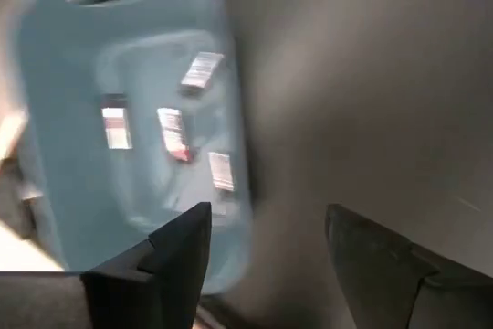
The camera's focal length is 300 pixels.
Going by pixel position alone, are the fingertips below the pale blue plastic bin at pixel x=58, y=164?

yes

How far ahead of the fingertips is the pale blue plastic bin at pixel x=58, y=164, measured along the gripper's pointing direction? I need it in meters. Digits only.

0.124

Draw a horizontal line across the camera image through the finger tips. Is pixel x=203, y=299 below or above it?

below

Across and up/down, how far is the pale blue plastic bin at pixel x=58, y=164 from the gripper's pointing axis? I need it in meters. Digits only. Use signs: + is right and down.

(-0.157, 0.022)

